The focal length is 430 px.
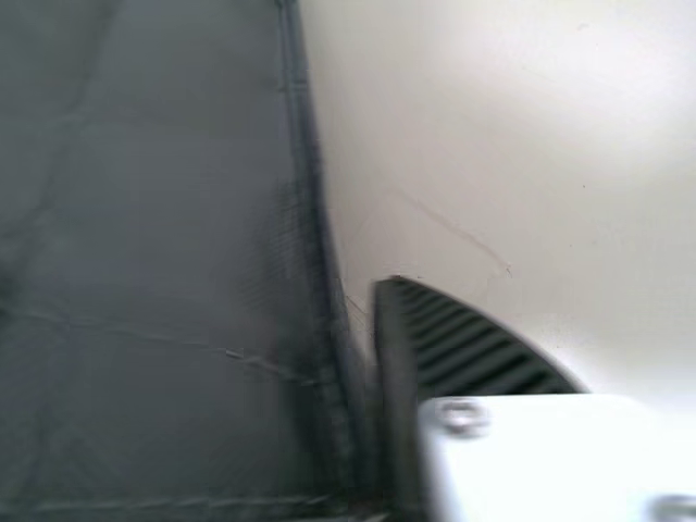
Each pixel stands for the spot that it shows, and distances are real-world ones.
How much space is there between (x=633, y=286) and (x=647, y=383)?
0.099ft

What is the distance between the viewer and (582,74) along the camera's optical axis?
159mm

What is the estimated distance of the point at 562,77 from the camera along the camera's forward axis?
0.534ft

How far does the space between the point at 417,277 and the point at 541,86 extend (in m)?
0.090

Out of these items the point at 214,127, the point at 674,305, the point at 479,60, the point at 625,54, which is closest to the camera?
the point at 674,305

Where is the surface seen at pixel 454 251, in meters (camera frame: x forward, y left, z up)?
(0.171, -0.042, 0.003)

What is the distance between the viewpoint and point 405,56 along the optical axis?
0.203 metres

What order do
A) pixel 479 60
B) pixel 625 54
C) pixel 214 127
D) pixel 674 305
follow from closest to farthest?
pixel 674 305, pixel 625 54, pixel 479 60, pixel 214 127

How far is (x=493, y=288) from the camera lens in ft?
0.525

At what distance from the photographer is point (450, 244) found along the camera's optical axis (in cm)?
17.2

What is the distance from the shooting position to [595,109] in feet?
0.506

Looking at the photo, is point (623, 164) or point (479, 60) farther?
point (479, 60)

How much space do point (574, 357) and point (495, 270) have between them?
40 millimetres

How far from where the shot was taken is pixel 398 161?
0.634 feet

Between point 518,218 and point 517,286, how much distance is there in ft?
0.086

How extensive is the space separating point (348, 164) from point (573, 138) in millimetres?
98

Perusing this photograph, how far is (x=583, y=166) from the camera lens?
15.2cm

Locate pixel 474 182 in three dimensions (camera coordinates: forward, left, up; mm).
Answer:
(172, -51, 32)

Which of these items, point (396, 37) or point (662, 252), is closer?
point (662, 252)

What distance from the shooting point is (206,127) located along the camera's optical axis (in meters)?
0.227

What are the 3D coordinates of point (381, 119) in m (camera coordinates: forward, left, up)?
(0.203, -0.015, 0.067)

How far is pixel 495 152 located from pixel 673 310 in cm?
8.2

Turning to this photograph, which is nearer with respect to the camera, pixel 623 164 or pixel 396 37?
pixel 623 164
